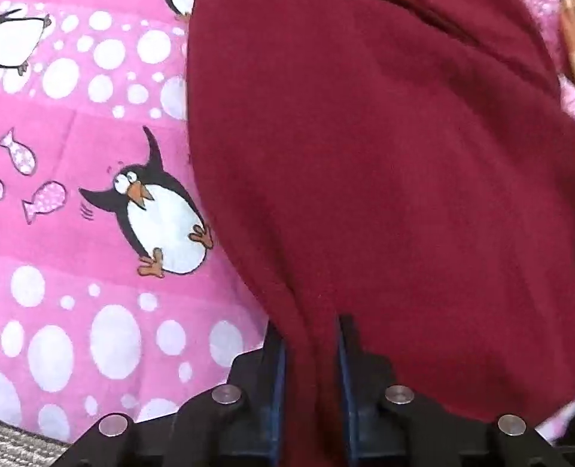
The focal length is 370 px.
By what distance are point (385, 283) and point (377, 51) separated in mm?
145

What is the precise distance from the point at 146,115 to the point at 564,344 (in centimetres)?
25.9

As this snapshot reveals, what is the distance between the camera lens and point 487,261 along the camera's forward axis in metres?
0.159

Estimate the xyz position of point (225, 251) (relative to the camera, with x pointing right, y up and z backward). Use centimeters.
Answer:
(-2.3, -0.6, -13.1)

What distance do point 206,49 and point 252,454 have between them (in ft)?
0.566

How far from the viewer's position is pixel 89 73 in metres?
0.148

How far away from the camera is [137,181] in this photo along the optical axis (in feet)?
0.465

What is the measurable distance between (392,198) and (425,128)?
0.205 feet

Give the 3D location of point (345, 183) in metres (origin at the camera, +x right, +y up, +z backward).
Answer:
(0.024, 0.021, -0.148)

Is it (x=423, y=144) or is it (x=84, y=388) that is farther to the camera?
(x=423, y=144)

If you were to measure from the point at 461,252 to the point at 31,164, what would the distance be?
19.3 cm

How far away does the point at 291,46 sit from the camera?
0.571 feet

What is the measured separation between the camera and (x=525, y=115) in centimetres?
20.9

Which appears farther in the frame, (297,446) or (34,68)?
(34,68)

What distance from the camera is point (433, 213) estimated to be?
155 mm

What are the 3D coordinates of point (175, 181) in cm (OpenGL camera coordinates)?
(-4.7, 2.2, -14.7)

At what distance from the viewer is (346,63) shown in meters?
0.173

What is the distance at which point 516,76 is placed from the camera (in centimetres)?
21.6

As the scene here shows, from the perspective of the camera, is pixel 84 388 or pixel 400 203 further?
pixel 400 203

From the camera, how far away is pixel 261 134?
0.150 m

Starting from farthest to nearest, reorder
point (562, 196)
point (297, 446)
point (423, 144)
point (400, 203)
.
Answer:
point (562, 196)
point (423, 144)
point (400, 203)
point (297, 446)

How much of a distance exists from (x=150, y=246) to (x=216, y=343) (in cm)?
4.5

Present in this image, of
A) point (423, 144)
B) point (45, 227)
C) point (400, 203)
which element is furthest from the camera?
point (423, 144)
